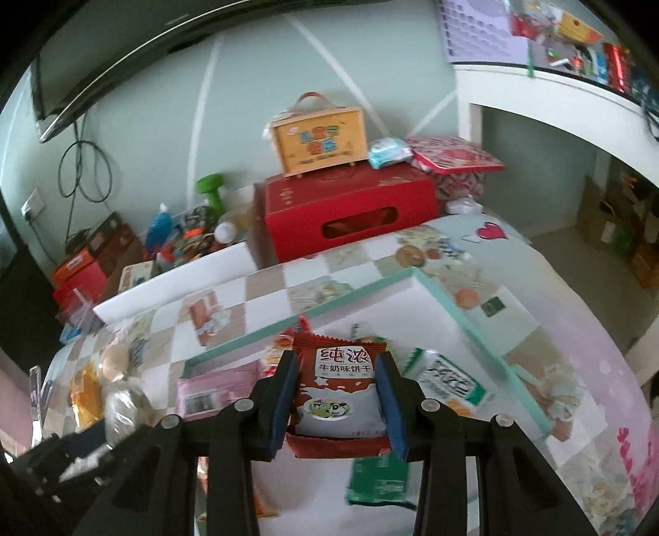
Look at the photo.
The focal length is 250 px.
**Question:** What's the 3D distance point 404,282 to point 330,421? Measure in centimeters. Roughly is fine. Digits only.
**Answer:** 23

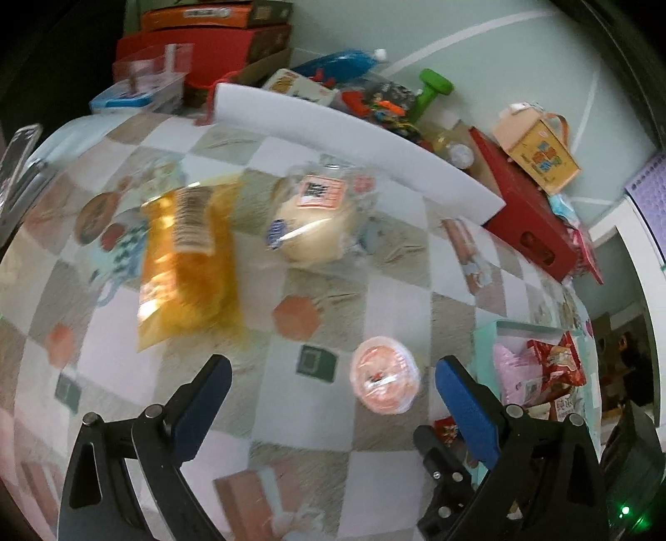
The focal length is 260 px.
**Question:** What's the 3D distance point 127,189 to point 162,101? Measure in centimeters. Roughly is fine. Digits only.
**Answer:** 23

